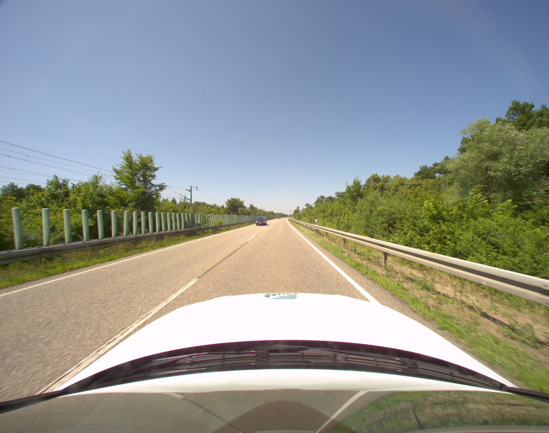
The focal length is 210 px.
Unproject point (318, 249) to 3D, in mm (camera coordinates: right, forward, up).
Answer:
(1797, 9326, -1541)

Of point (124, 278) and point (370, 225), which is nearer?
point (124, 278)

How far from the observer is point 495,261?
550 cm

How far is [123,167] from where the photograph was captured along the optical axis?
15.9m

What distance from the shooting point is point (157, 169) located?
55.2 ft

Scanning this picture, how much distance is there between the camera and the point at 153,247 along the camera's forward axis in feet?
34.7

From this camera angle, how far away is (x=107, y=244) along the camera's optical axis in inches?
338

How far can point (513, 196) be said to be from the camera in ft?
42.0

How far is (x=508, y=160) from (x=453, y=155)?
260 centimetres

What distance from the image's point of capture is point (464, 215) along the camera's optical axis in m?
6.87

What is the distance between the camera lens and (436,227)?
8.52m

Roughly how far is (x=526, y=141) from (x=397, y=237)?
9117mm

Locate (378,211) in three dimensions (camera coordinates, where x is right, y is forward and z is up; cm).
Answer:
(645, 1322, 26)

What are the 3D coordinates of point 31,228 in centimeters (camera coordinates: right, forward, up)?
(-1303, 1082, -68)

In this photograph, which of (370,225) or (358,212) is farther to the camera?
(358,212)

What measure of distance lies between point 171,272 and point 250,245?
541 centimetres

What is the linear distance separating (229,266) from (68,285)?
12.4 feet

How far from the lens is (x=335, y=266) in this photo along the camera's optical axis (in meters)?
6.15

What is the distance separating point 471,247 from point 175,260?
972 cm

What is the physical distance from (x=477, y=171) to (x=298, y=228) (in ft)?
56.9

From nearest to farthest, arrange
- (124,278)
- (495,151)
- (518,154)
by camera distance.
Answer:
(124,278) → (518,154) → (495,151)

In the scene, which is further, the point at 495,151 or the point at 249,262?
the point at 495,151

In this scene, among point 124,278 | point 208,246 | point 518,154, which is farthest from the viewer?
point 518,154
